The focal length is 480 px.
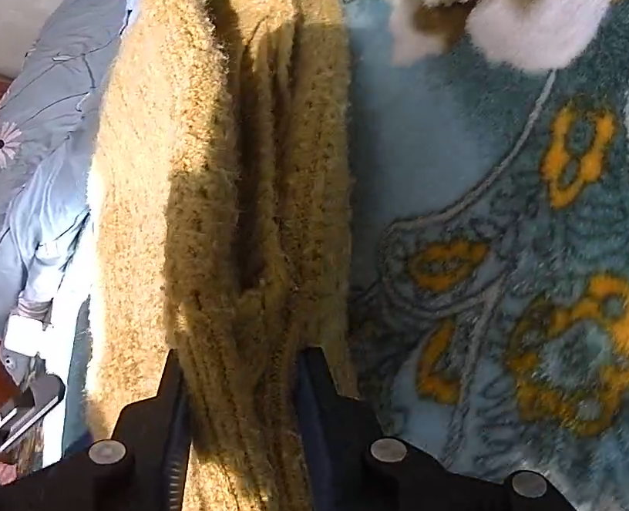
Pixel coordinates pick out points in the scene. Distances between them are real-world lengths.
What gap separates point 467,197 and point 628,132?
52 millimetres

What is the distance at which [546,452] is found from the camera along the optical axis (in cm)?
9.4

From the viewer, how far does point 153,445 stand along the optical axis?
0.267ft

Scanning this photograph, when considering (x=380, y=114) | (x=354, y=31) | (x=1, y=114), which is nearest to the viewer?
(x=380, y=114)

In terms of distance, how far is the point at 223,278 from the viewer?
4.75 inches

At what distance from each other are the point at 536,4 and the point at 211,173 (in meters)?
0.113

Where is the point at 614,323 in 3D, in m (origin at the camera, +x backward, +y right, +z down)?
(-0.089, 0.068, 0.015)

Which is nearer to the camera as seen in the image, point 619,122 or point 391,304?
point 619,122

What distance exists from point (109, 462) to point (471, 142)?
0.413ft

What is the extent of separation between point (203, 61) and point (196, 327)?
0.079 metres

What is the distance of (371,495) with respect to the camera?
74 mm

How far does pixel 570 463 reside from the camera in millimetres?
88

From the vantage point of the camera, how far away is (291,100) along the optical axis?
154 mm

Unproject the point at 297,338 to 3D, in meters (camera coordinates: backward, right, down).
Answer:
(-0.128, -0.004, 0.023)

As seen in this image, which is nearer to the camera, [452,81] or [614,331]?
[614,331]

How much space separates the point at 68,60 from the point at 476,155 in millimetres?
1258

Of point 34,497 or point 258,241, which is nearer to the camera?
point 34,497

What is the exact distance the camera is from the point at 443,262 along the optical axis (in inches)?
5.30

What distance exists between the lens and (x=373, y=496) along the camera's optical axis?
7.4cm

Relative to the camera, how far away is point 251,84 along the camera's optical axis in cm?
14.5

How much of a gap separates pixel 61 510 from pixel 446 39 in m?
0.173

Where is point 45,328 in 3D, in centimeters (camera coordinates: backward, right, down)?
(-74.0, -47.5, 13.5)

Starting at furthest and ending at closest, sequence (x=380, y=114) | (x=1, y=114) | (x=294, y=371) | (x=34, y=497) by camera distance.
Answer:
(x=1, y=114) → (x=380, y=114) → (x=294, y=371) → (x=34, y=497)
